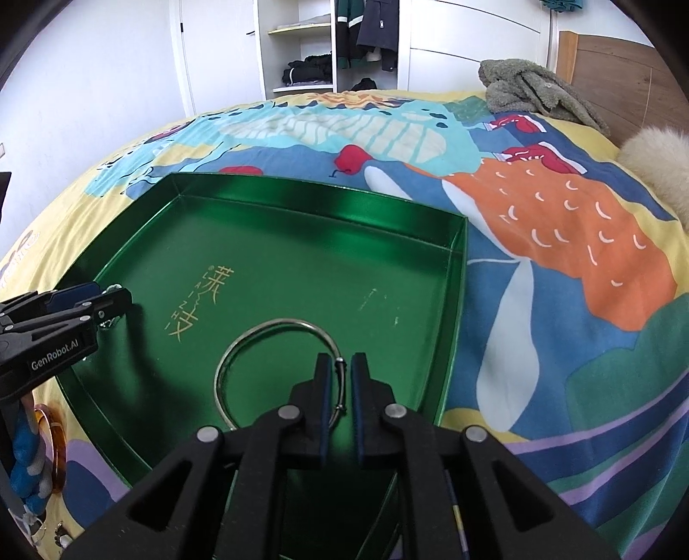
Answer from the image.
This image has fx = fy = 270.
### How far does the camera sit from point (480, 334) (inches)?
4.9 in.

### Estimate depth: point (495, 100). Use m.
0.378 m.

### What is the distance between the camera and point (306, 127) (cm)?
35.2 cm.

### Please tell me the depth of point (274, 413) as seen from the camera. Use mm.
75 mm.

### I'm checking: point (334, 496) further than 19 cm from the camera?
No.

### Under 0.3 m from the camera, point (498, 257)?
Yes.

